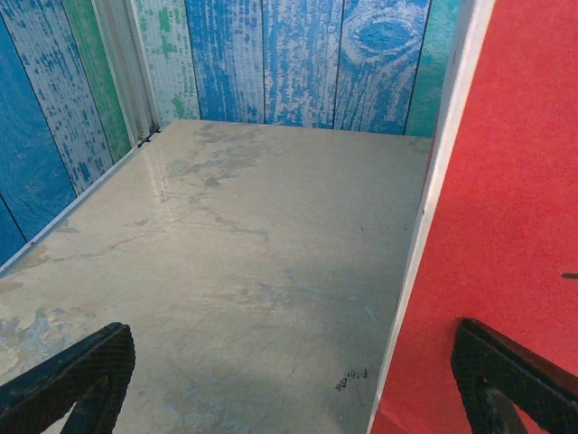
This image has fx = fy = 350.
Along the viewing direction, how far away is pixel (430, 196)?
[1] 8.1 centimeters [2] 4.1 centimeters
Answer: [1] 8.1 centimeters
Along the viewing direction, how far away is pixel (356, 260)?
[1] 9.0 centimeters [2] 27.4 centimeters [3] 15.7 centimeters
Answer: [2] 27.4 centimeters
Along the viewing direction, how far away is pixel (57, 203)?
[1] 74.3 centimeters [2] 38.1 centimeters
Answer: [2] 38.1 centimeters
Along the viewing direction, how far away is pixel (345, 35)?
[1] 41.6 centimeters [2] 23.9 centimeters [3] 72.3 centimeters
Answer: [1] 41.6 centimeters
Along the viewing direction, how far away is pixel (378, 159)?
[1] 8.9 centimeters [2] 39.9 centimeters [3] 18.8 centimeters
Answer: [2] 39.9 centimeters
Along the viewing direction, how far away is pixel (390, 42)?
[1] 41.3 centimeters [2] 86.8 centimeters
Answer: [1] 41.3 centimeters
